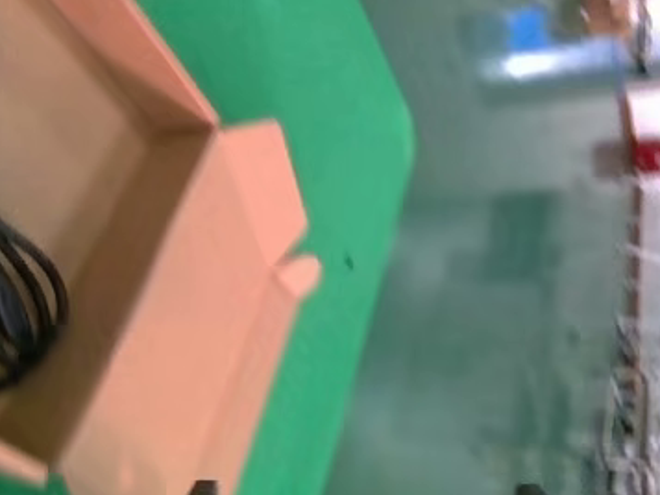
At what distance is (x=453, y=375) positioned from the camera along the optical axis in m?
2.904

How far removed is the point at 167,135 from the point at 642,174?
6253 millimetres

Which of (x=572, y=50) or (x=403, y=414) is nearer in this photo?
(x=403, y=414)

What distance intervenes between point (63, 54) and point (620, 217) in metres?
6.020

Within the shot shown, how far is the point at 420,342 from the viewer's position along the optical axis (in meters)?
2.660

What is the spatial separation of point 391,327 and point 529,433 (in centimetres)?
158.6

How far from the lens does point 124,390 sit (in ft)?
1.351

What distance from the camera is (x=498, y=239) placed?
344.0 centimetres

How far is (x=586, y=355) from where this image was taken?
4.786 meters

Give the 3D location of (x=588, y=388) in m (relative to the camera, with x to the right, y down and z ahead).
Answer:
(1.723, 0.941, 4.780)

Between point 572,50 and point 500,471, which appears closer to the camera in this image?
point 500,471

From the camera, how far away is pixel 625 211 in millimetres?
5965

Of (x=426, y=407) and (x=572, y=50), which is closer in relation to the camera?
(x=426, y=407)

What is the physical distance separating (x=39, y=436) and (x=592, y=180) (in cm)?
522.7

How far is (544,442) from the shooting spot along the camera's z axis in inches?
152.68

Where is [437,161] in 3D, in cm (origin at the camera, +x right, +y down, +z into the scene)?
(43.2, -34.6, 291.0)

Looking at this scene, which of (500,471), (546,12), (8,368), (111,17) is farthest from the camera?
(546,12)

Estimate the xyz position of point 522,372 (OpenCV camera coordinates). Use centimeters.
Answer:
(97.1, 63.0, 364.1)

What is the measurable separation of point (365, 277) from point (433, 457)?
207.7 centimetres

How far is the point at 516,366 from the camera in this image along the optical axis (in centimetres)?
356.2

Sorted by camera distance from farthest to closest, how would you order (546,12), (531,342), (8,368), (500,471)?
1. (546,12)
2. (531,342)
3. (500,471)
4. (8,368)

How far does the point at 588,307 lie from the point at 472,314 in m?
2.140

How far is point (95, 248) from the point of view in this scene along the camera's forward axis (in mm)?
448
